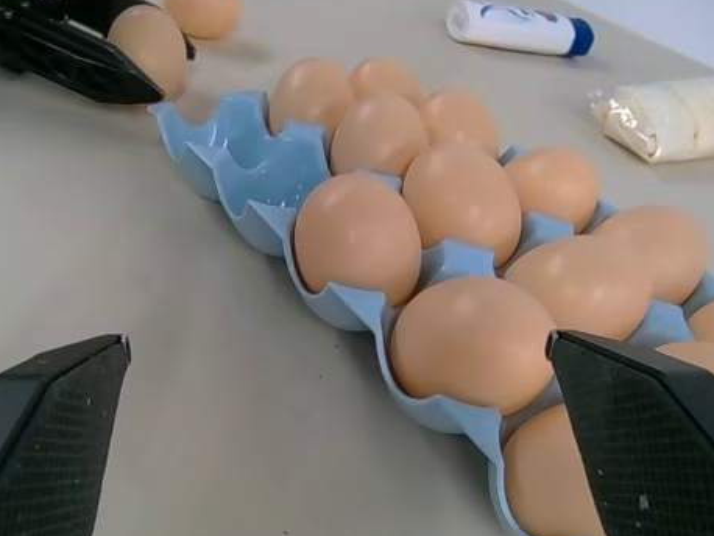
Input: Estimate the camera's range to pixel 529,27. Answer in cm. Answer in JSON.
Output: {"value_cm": 55.4}
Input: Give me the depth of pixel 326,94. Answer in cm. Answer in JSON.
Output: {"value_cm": 28.0}
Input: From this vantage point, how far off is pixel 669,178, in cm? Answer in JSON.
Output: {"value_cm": 40.0}
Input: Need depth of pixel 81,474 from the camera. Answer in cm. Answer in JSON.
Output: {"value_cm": 7.8}
